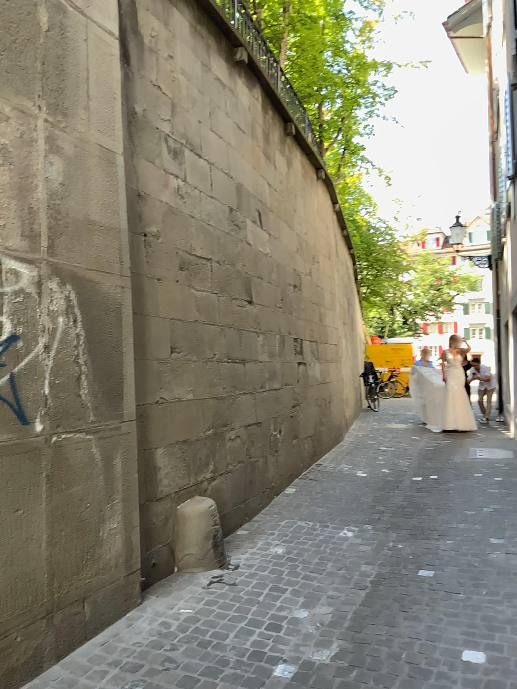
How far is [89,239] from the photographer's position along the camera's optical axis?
10.7ft

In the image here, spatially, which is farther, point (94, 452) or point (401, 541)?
point (401, 541)

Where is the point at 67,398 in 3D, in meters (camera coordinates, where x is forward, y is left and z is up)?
(3.06, 1.02, -0.30)

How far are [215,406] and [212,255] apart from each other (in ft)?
4.19

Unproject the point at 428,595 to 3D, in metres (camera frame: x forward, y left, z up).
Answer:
(3.51, -1.03, -1.54)

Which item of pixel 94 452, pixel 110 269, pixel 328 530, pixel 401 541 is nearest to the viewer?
pixel 94 452

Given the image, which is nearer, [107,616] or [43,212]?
[43,212]

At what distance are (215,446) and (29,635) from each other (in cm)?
217

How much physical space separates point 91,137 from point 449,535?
3840mm

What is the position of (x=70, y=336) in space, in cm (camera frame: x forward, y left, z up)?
(310, 102, 3)

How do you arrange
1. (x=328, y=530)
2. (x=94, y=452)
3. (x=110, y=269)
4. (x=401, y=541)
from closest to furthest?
(x=94, y=452), (x=110, y=269), (x=401, y=541), (x=328, y=530)

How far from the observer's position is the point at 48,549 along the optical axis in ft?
9.48

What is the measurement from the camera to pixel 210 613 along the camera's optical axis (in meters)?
3.36

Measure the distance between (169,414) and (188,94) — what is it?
2.64 metres

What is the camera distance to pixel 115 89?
140 inches

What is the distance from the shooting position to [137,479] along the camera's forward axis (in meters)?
3.68

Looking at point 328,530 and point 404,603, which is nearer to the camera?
point 404,603

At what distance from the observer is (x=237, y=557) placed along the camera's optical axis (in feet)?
14.0

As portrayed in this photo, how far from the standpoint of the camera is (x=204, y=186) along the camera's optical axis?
4879 millimetres

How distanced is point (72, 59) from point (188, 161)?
1.49 meters

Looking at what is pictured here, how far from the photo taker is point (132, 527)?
3547 mm

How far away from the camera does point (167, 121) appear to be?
433 cm

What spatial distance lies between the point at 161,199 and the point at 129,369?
138cm
